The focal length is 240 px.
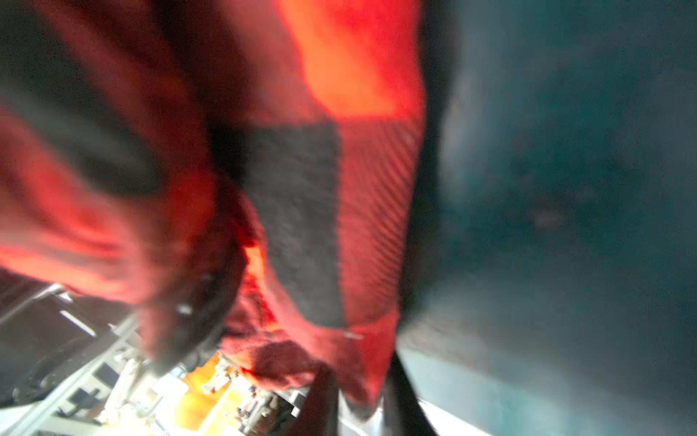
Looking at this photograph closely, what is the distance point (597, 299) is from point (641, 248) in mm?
12

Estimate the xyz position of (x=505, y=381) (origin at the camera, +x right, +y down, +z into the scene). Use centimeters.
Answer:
(4.8, 4.9, 7.6)

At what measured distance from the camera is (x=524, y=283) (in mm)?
48

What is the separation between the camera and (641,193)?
31 mm

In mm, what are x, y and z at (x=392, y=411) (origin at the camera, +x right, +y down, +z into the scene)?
(11, 54, 70)

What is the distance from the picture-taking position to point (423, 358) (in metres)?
0.095

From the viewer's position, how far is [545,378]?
6.4 cm

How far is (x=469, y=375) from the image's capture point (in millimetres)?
85

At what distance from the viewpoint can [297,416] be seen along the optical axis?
2.56 inches

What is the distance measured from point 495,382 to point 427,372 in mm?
29

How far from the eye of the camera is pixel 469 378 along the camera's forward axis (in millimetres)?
87

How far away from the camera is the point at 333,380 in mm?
78

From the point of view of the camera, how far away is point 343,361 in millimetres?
70

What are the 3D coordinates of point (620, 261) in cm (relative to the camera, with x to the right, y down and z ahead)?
(4.0, 0.7, 3.6)
